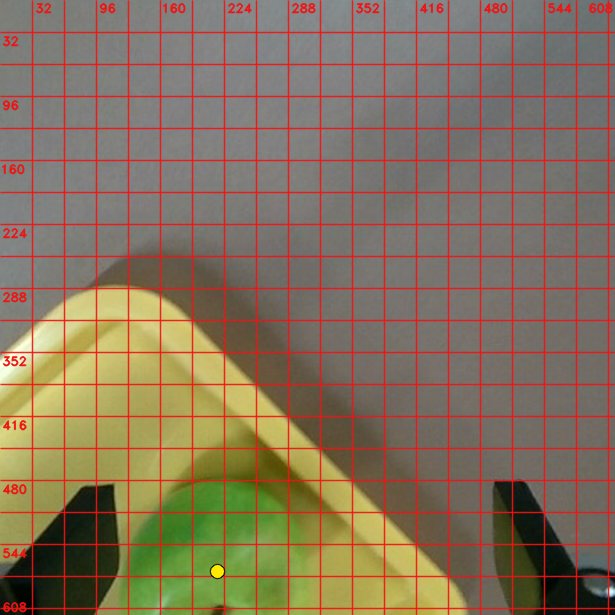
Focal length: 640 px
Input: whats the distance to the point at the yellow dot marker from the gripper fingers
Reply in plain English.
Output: I estimate 11.6 centimetres.
